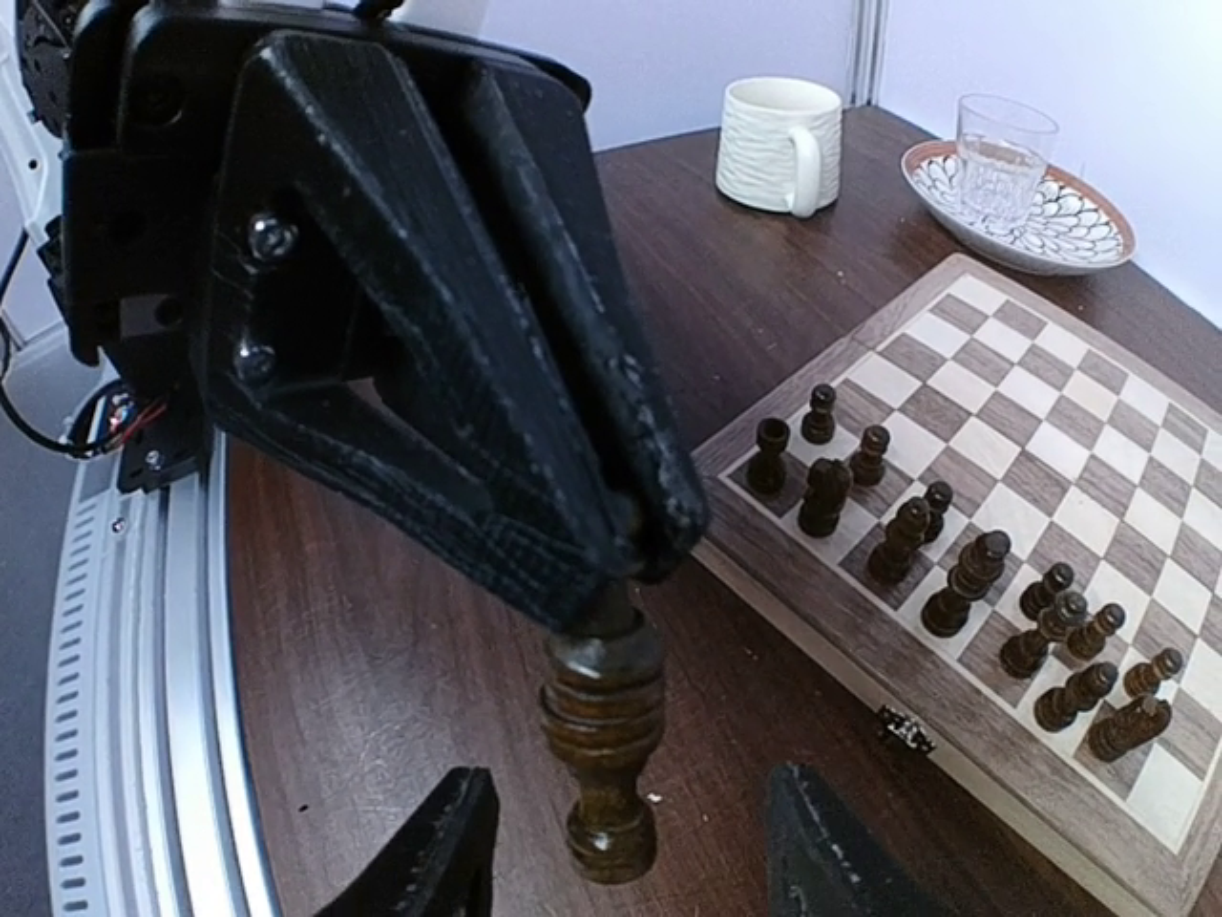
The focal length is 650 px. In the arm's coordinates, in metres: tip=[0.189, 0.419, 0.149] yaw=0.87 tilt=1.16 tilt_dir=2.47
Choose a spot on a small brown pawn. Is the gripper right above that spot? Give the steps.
Small brown pawn: pixel (1058, 705)
Where the gripper would land: (631, 800)
Offset right in the picture ~ 0.146 m
Offset up in the picture ~ 0.034 m
Picture right, in the arm's axes = (cos(yaw), sin(yaw)) = (cos(0.87), sin(0.87)) = (0.645, 0.764)
Picture up, in the arm's axes = (-sin(yaw), cos(yaw)) = (-0.764, 0.645)
Move = offset right * picture right + offset up * picture up = 0.146 * (0.645, 0.764) + 0.034 * (-0.764, 0.645) = (0.068, 0.133) m
Target = tip + move = (0.189, 0.419) + (0.068, 0.133) = (0.257, 0.552) m
Distance to move = sqrt(0.068**2 + 0.133**2) = 0.149 m
Lined up (within 0.02 m)? 0.149 >= 0.02, so no
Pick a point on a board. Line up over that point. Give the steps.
Board: pixel (1066, 447)
Where the gripper would land: (631, 800)
Offset right in the picture ~ 0.213 m
Offset up in the picture ~ 0.161 m
Picture right, in the arm's axes = (cos(yaw), sin(yaw)) = (cos(0.87), sin(0.87)) = (0.645, 0.764)
Picture up, in the arm's axes = (-sin(yaw), cos(yaw)) = (-0.764, 0.645)
Move = offset right * picture right + offset up * picture up = 0.213 * (0.645, 0.764) + 0.161 * (-0.764, 0.645) = (0.014, 0.267) m
Target = tip + move = (0.189, 0.419) + (0.014, 0.267) = (0.203, 0.686) m
Distance to move = sqrt(0.014**2 + 0.267**2) = 0.267 m
Lined up already (within 0.02 m)? 0.267 >= 0.02, so no
